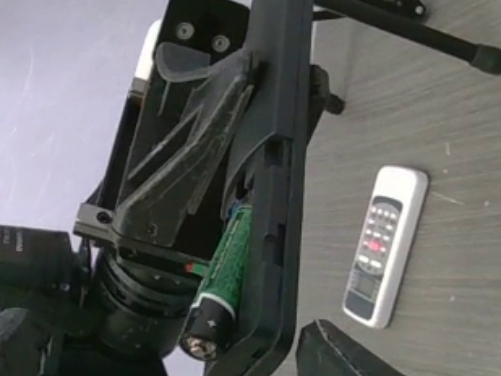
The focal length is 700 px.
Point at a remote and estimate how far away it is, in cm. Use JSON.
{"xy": [401, 182], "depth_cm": 57.3}
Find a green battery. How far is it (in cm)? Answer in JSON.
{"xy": [211, 323], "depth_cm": 15.0}
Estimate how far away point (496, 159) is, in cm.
49.5
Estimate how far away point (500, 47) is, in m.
0.51
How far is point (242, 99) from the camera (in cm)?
19.2
